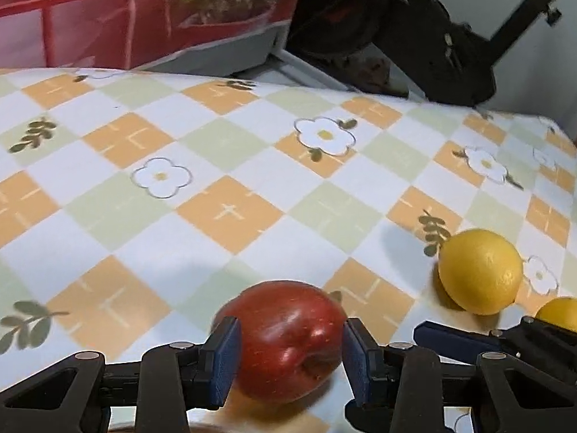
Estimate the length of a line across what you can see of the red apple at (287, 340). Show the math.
Real size ≈ 5.7 cm
Edges: (266, 281), (307, 393)
Size in pixels = √((307 - 266)² + (393 - 281)²) = 119 px
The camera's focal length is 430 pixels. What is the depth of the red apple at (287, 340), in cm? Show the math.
Depth = focal length × real size / size in pixels = 430 × 5.7 / 119 = 20.6 cm
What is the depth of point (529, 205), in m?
0.390
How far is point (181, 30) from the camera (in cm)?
91.0
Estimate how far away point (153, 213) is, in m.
0.280
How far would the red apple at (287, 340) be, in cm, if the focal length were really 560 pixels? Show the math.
Depth = focal length × real size / size in pixels = 560 × 5.7 / 119 = 26.8 cm
